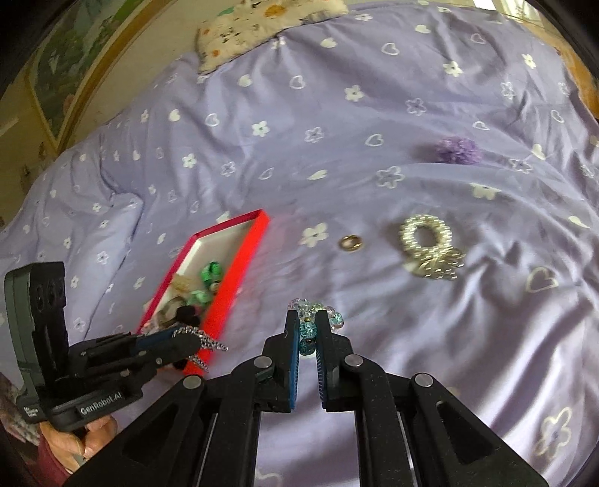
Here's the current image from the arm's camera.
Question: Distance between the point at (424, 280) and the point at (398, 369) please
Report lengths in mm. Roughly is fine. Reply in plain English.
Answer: Estimated: 91 millimetres.

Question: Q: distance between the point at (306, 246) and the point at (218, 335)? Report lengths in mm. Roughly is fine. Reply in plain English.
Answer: Roughly 161 millimetres.

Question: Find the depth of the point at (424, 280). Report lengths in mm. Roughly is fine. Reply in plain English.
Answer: I'd say 199 millimetres.

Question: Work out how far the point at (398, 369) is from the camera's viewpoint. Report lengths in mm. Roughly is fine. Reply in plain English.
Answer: It's roughly 152 millimetres from the lens.

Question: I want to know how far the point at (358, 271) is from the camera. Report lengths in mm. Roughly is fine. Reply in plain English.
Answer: Maybe 243 millimetres.

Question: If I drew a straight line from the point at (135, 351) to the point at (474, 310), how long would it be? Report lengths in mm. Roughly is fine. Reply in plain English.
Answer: The distance is about 282 millimetres.

